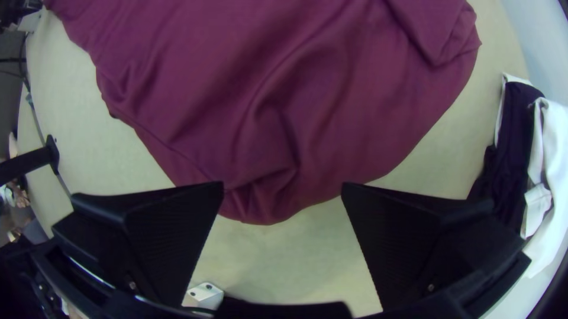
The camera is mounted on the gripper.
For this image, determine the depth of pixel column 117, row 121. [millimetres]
150 mm
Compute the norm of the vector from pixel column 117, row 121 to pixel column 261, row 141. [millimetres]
151 mm
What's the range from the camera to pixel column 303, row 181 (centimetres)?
15.1 cm
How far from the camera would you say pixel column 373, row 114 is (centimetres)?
15.6 cm
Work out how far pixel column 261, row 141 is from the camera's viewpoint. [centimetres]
13.7 cm
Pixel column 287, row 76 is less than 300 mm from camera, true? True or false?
true
